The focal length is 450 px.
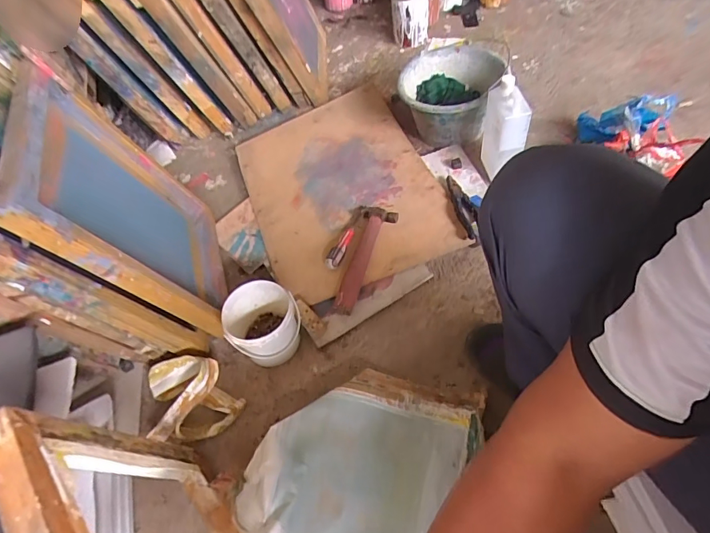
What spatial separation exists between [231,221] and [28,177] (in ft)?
1.598

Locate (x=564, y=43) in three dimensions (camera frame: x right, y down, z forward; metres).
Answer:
(0.573, -0.611, 1.219)

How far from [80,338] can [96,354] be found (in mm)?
56

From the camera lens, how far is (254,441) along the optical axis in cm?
76.6

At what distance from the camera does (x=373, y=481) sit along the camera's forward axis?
70.2 cm

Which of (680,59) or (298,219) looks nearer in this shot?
(298,219)

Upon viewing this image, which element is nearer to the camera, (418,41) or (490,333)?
(490,333)

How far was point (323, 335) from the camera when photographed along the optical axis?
83.4 centimetres

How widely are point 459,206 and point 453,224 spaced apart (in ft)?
0.183

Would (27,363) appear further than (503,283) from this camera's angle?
Yes

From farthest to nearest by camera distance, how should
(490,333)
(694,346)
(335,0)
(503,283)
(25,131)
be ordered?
(335,0)
(490,333)
(25,131)
(503,283)
(694,346)

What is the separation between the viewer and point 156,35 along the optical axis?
95.3 cm

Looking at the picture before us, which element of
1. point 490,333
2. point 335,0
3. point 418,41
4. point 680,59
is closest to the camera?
point 490,333

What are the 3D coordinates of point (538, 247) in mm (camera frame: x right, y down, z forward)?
(148, -15, 361)

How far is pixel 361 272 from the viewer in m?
0.888

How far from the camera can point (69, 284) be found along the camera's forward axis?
62.6cm

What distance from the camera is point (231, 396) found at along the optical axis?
80.0 cm

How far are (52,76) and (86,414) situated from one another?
54.8 centimetres

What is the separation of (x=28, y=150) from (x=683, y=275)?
708 mm

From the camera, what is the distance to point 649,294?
10.50 inches

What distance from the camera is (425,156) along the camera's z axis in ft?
3.377

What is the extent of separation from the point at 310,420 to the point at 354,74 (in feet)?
3.149

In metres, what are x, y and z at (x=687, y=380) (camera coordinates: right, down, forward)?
(0.195, 0.067, 0.264)
